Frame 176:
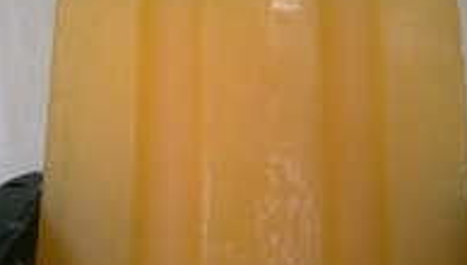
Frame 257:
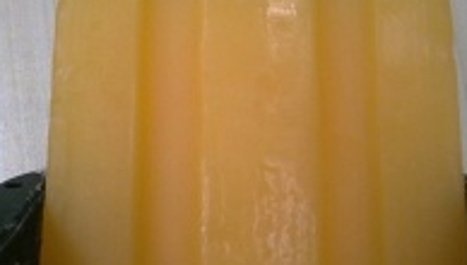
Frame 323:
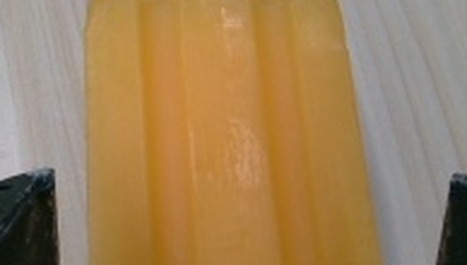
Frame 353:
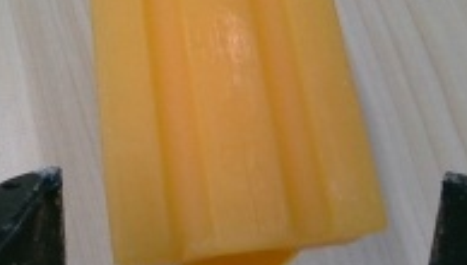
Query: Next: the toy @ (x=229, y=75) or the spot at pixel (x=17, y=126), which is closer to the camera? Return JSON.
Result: {"value": "toy @ (x=229, y=75)"}
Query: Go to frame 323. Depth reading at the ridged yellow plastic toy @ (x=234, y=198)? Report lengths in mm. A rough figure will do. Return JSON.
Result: {"value_mm": 129}
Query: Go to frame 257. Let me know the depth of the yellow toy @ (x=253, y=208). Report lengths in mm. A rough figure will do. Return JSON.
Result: {"value_mm": 77}
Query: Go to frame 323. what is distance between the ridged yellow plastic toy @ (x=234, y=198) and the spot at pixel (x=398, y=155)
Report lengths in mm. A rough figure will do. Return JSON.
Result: {"value_mm": 126}
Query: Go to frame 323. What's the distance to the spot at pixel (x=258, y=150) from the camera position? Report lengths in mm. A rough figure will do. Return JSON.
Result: {"value_mm": 134}
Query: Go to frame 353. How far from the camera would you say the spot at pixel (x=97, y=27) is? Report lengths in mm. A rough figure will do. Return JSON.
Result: {"value_mm": 145}
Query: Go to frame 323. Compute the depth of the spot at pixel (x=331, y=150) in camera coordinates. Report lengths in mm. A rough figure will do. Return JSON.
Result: {"value_mm": 136}
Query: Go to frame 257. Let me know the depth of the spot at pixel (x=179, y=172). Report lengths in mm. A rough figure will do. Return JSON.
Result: {"value_mm": 78}
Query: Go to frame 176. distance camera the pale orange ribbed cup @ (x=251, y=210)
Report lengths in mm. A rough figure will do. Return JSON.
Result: {"value_mm": 75}
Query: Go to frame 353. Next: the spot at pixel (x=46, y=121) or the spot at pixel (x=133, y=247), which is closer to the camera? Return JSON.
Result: {"value": "spot at pixel (x=133, y=247)"}
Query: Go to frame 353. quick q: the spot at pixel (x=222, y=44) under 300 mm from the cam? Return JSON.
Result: {"value": true}
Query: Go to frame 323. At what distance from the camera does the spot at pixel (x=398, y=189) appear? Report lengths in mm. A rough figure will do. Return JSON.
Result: {"value_mm": 228}
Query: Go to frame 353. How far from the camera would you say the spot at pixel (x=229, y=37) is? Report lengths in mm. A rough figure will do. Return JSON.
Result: {"value_mm": 149}
